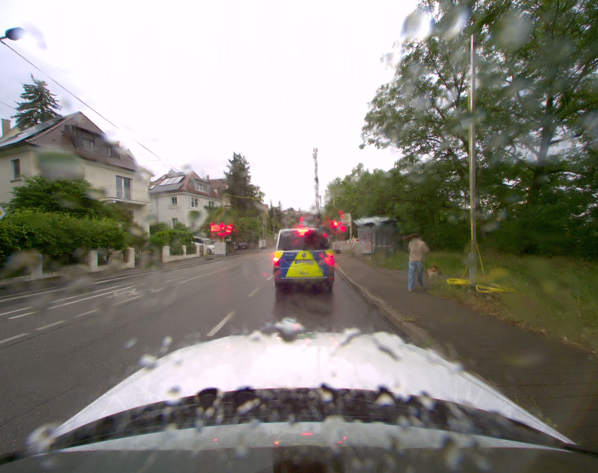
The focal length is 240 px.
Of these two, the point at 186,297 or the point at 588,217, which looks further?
the point at 588,217

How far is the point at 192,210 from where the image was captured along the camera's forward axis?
35.8 m

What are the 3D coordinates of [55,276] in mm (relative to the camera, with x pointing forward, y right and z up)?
(9796, -10108, -1648)

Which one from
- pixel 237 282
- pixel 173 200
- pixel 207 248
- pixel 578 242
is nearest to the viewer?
pixel 237 282

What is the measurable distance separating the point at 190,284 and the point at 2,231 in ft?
21.7

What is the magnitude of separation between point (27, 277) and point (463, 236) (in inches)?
808

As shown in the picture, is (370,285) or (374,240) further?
(374,240)

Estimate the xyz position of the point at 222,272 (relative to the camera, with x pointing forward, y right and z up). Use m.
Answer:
(12.12, -3.85, -1.78)

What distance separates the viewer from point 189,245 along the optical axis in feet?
70.1

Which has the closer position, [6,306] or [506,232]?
[6,306]

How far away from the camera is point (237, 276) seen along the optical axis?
10.7 meters

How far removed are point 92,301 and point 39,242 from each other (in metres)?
5.74

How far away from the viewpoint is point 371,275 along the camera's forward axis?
9.64 m

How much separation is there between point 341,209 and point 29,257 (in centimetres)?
3053

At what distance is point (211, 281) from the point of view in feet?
30.5

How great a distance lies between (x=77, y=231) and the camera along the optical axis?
35.2ft

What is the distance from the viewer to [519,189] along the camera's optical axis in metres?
14.1

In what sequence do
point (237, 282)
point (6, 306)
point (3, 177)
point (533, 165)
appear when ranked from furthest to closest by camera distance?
point (3, 177) → point (533, 165) → point (237, 282) → point (6, 306)

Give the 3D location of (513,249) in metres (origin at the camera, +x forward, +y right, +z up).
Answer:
(10.98, 9.52, -0.56)

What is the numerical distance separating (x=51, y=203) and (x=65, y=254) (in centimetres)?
513

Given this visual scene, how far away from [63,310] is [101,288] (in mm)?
2814

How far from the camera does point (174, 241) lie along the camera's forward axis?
1922cm

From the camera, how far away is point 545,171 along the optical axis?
39.7 feet
